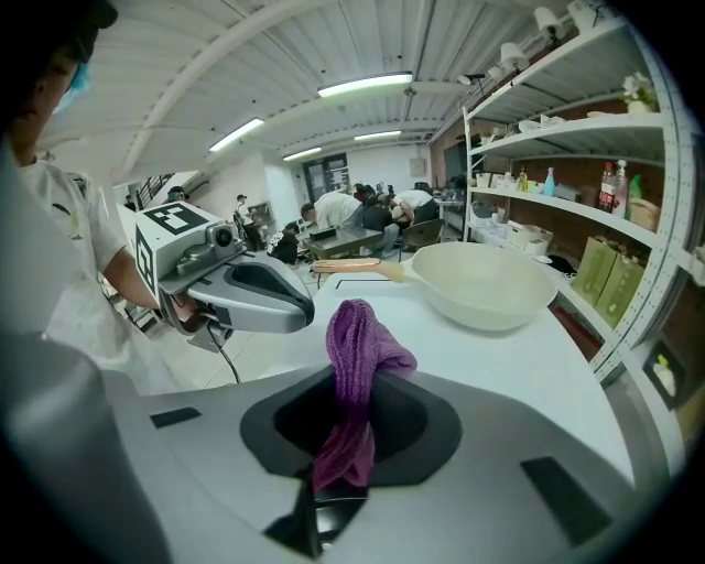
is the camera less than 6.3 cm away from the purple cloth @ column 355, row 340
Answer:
no
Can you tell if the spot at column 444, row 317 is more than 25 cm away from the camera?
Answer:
yes
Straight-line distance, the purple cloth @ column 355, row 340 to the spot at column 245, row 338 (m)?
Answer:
The distance is about 1.784 m.
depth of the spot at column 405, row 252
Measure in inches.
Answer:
Approximately 95.6 in.
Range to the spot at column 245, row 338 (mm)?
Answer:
It's 1431 mm away.
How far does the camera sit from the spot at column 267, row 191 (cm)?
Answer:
That's 393.0 cm.
